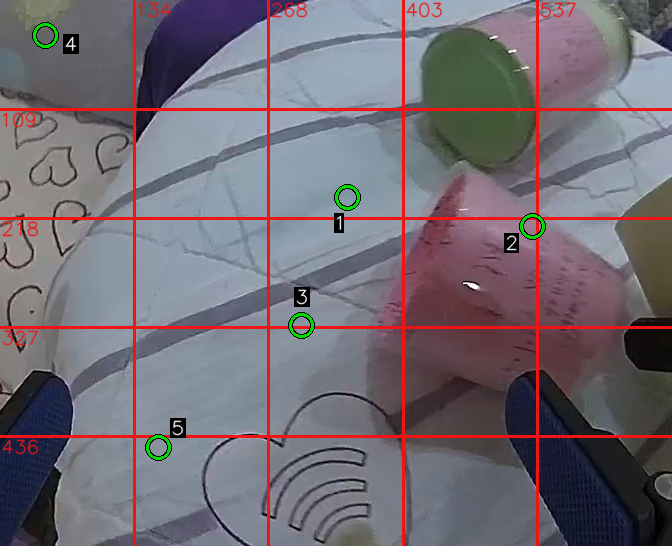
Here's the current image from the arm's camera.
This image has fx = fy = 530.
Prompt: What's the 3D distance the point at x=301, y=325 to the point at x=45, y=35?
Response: 86 cm.

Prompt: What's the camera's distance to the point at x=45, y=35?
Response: 74 cm.

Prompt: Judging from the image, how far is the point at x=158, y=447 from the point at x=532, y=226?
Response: 13 cm.

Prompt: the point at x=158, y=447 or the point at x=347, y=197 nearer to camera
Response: The point at x=158, y=447.

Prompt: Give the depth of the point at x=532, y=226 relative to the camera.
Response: 15 cm.

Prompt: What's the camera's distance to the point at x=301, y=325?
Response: 18 cm.

